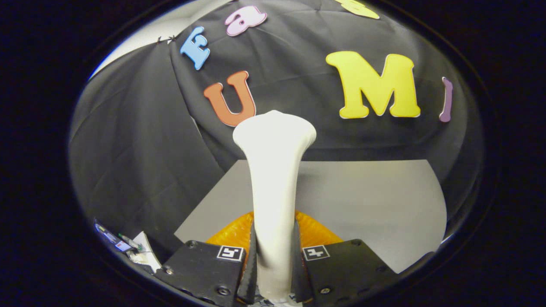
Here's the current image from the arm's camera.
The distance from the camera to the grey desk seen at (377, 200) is 0.18 m.
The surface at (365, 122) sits 0.46 m from the camera.
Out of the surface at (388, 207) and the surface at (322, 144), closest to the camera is the surface at (388, 207).
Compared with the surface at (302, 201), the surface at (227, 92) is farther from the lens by 0.37 m.
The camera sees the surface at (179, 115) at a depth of 0.66 m.
